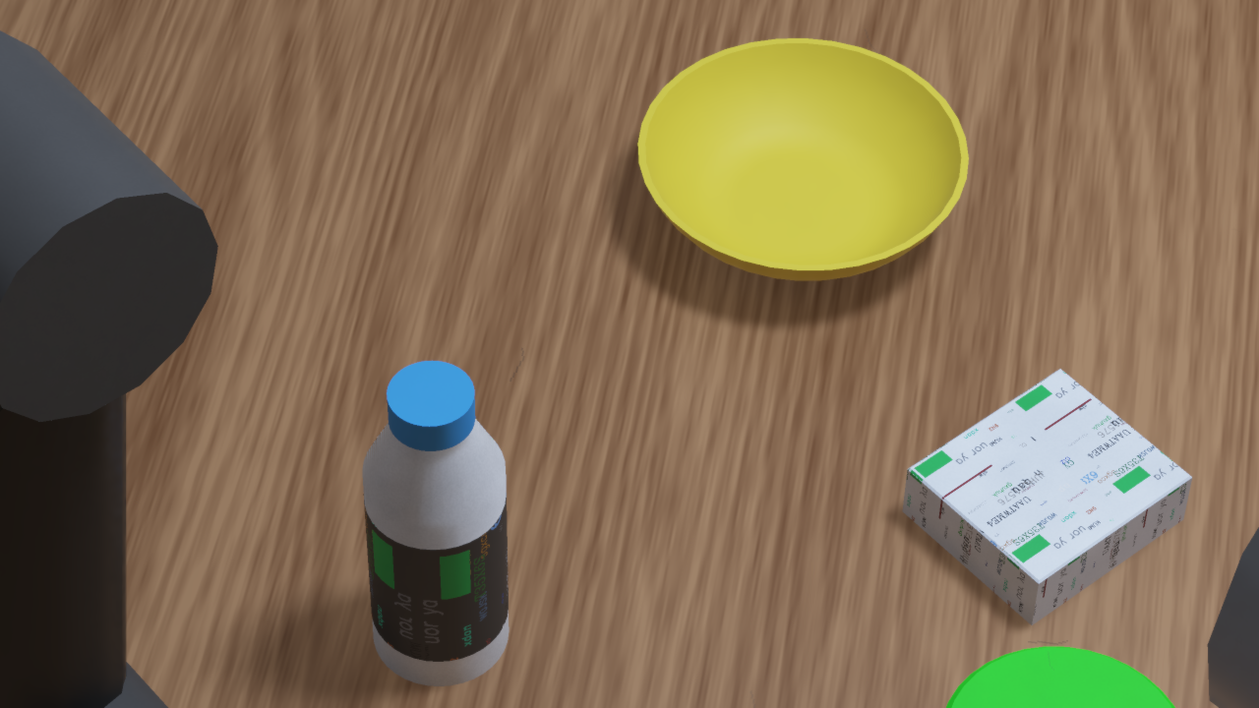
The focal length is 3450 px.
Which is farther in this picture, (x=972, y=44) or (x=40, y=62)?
(x=972, y=44)

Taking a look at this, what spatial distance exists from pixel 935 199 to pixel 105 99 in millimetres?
355

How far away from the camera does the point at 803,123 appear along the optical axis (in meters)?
1.45

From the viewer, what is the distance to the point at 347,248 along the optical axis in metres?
1.41

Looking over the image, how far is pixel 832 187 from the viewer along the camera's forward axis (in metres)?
1.43

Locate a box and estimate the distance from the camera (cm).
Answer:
(1046, 496), 129.0 cm

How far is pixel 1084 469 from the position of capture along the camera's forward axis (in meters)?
1.30

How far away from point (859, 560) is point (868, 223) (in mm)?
174

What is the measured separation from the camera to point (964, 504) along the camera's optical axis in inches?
50.66

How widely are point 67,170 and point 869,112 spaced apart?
23.08 inches

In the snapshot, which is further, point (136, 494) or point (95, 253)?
point (136, 494)

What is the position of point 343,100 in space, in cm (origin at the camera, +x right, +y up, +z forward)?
(-12.1, 10.8, 146.6)

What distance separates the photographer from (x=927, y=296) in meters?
1.39

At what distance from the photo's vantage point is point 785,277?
1.37 meters

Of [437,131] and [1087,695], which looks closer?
[1087,695]

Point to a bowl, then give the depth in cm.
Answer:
(803,157), 144.1 cm

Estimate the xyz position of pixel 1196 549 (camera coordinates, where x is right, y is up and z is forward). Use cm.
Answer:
(21.5, -7.4, 130.8)

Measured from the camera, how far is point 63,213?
2.967 ft

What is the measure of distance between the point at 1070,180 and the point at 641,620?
0.966ft
